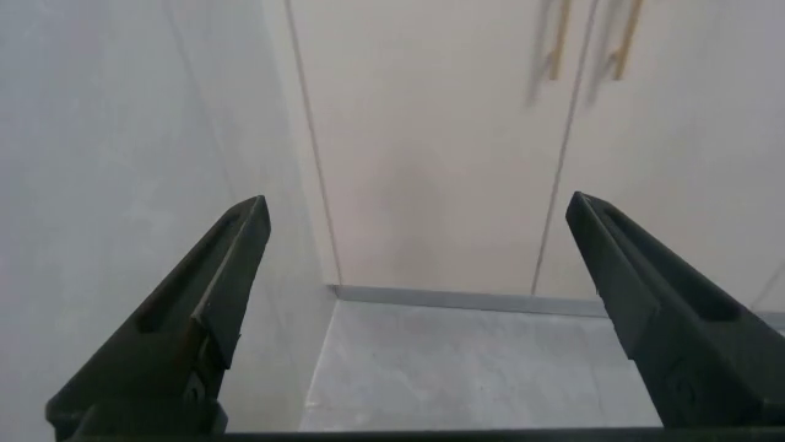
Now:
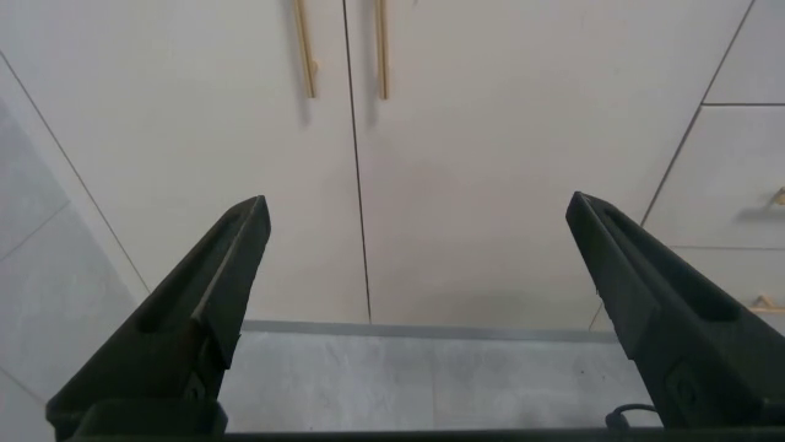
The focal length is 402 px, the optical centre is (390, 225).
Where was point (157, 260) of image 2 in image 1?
[348, 231]
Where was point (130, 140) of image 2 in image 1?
[368, 120]
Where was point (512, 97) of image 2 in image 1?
[725, 84]
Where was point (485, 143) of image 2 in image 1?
[687, 125]
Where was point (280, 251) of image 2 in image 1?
[465, 224]
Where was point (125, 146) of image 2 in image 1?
[361, 125]
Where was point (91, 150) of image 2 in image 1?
[330, 129]
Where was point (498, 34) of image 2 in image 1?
[729, 29]
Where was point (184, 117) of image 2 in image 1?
[424, 100]
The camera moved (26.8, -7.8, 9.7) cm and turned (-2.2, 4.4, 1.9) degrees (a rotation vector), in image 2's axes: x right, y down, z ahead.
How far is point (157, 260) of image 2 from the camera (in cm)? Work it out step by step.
Same point in image 1: (348, 231)
Lens distortion: small
Without the rotation = (348, 231) rotated by (2.2, -4.4, -1.9) degrees = (316, 217)
Shift in x = 316 - 157 = 159 px
Pixels from centre = 316 - 390 = -74 px
Depth = (focal length * move right - pixels from centre * move ahead) / shift = (402 * 26.8 - (-74) * 9.7) / 159 = (10773.6 - (-717.8)) / 159 = 11491.4 / 159 = 72.3 cm
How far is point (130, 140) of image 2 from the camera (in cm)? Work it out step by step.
Same point in image 1: (368, 120)
Lens distortion: small
Without the rotation = (368, 120) rotated by (2.2, -4.4, -1.9) degrees = (333, 104)
Shift in x = 333 - 130 = 203 px
Pixels from centre = 333 - 390 = -57 px
Depth = (focal length * move right - pixels from centre * move ahead) / shift = (402 * 26.8 - (-57) * 9.7) / 203 = (10773.6 - (-552.9)) / 203 = 11326.5 / 203 = 55.8 cm
